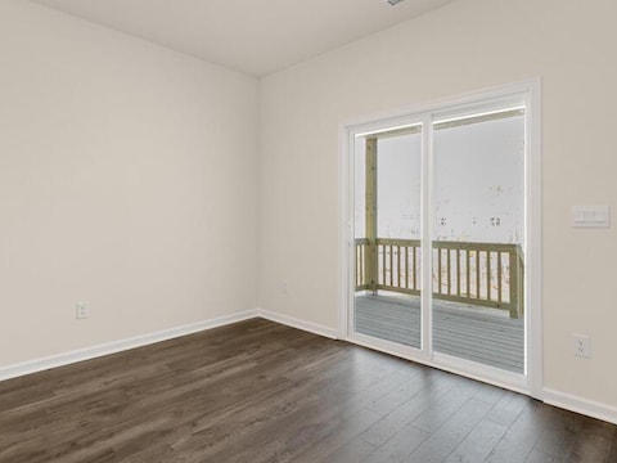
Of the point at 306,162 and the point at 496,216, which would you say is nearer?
the point at 496,216

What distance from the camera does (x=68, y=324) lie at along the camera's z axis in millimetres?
3055

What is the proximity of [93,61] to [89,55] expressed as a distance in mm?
46

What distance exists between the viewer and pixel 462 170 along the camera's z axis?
125 inches

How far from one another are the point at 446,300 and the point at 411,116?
1555mm

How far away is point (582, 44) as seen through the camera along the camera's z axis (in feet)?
8.25

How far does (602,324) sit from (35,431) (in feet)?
11.0

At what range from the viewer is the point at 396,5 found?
3044 mm

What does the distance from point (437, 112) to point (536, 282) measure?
4.79ft

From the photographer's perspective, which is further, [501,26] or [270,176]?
[270,176]

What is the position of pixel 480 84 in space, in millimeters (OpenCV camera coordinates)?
(1225, -1062, 2924)

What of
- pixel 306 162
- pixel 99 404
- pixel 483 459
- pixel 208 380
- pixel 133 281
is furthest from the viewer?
pixel 306 162

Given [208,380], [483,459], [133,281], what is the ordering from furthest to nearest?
[133,281] → [208,380] → [483,459]

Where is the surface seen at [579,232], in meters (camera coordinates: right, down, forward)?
(1.66, 0.00, 2.55)

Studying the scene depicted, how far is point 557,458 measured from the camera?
2.03 metres

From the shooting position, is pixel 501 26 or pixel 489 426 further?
pixel 501 26

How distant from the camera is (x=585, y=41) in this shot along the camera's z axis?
2505mm

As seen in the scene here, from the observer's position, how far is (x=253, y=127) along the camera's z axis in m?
4.56

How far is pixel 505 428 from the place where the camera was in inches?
90.1

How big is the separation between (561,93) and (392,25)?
145 cm

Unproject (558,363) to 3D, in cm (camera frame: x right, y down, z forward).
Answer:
(159, 84, 263)

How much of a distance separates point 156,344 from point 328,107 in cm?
283

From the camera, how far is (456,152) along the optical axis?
321cm
